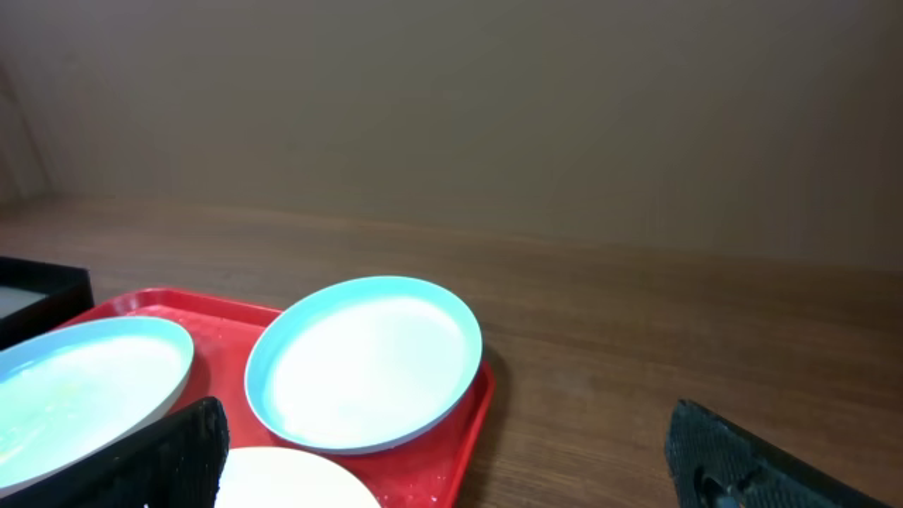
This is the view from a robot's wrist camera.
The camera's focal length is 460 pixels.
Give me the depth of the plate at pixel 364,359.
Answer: Approximately 0.385 metres
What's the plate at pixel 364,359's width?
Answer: Approximately 0.181 metres
